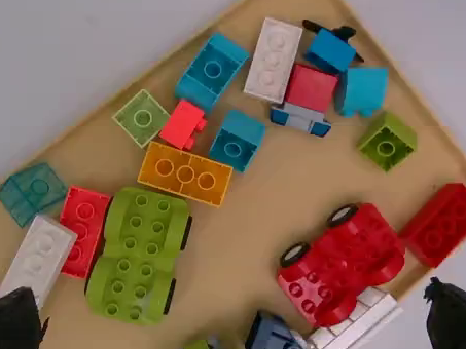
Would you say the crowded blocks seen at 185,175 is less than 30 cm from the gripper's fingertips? Yes.
